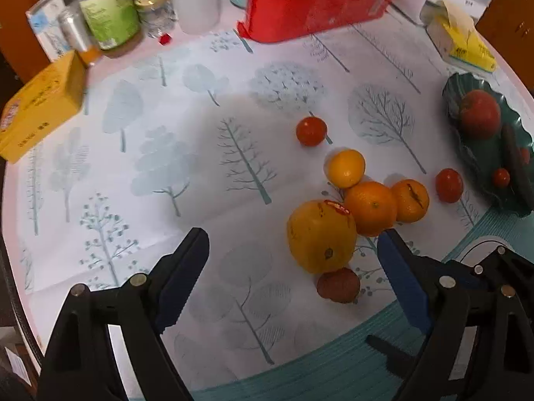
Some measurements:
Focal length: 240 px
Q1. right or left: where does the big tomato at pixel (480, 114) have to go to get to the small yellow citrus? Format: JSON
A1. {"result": "left"}

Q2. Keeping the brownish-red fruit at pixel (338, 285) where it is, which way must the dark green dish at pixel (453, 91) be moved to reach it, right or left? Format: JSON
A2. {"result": "left"}

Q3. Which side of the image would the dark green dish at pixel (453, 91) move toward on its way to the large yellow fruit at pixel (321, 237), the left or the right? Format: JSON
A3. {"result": "left"}

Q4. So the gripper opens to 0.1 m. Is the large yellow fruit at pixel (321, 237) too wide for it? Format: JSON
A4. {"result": false}

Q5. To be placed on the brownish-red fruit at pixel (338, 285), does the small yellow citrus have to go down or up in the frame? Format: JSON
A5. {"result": "down"}

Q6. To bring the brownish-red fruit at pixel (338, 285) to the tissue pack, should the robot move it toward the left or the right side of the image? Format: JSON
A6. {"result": "right"}

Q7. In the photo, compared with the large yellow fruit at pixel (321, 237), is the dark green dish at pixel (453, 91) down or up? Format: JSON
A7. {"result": "up"}

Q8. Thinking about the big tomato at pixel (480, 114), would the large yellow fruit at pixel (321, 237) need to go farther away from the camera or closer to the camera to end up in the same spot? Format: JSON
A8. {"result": "farther"}

